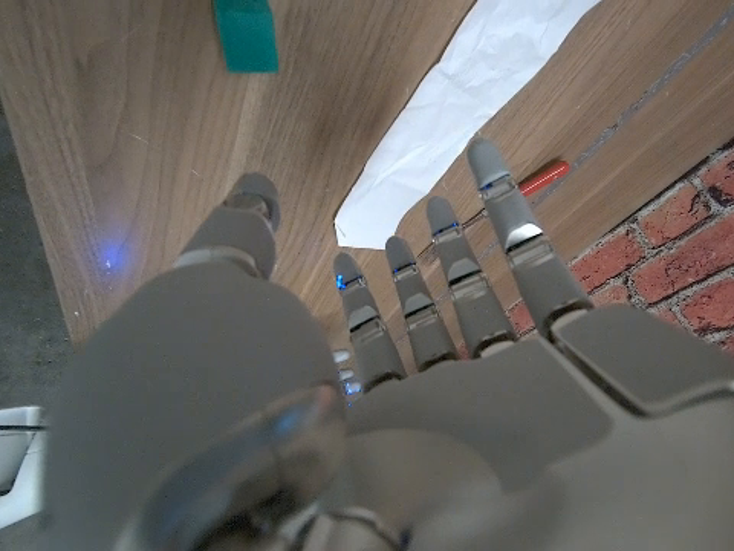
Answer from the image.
point [578, 42] depth (mm): 257
point [329, 205] range from camera (mm): 320
nearer item, point [717, 300] vs point [641, 288]: point [717, 300]
point [427, 80] camera range (mm): 246
point [665, 317] range from camera (mm): 509
range to point [578, 77] (mm): 285
